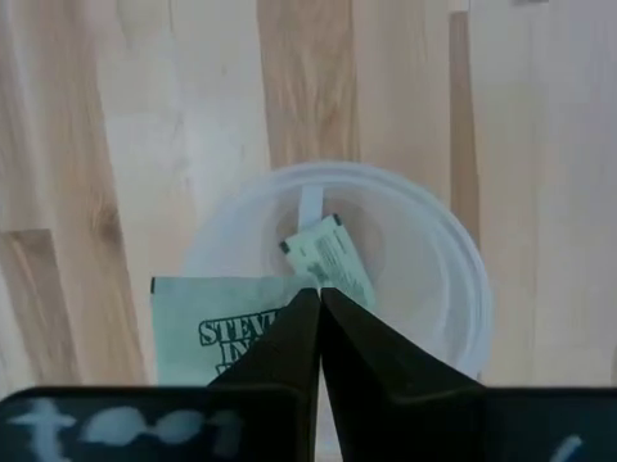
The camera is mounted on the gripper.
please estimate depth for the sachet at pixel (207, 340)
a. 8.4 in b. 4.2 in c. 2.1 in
b.
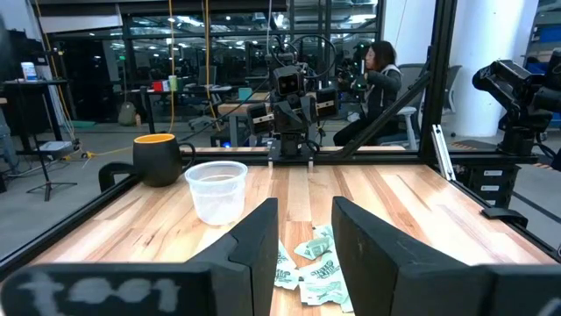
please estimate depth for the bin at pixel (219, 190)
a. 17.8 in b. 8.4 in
a.
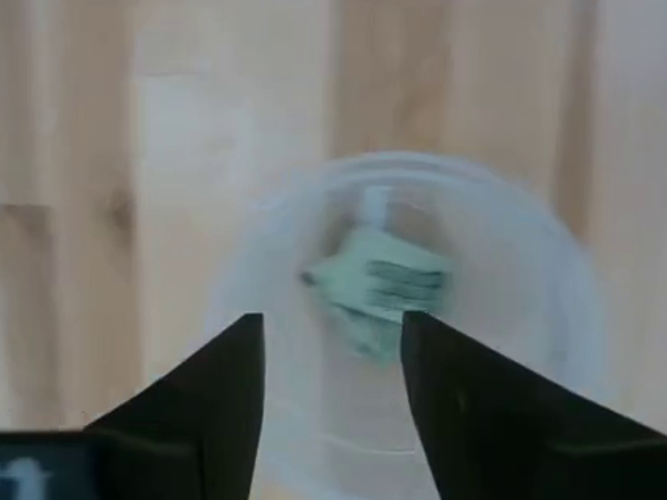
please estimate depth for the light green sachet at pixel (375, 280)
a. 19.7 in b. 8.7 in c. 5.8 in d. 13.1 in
b.
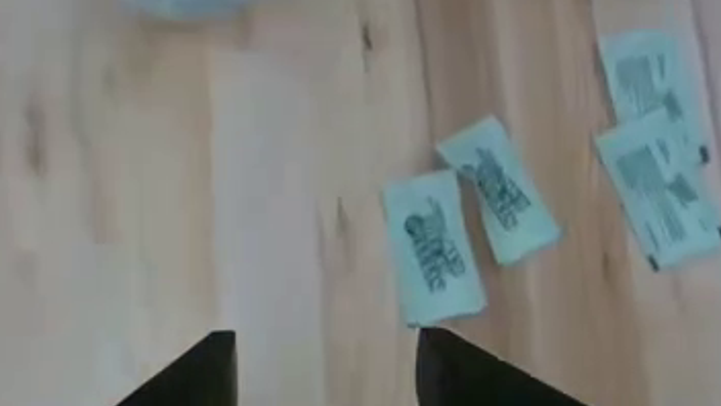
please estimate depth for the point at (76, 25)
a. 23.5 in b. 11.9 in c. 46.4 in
b.
